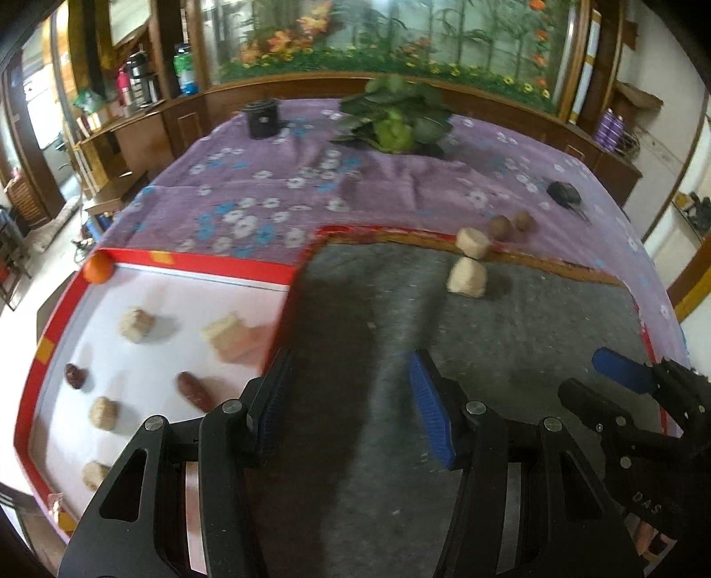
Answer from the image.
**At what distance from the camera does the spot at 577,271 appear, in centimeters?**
22.0 cm

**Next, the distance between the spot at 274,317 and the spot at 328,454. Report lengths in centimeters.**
9.9 cm

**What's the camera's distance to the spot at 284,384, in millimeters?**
99 mm

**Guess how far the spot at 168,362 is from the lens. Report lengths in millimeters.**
160 mm

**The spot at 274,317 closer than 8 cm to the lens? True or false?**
false

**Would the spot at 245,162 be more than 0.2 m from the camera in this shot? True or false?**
true

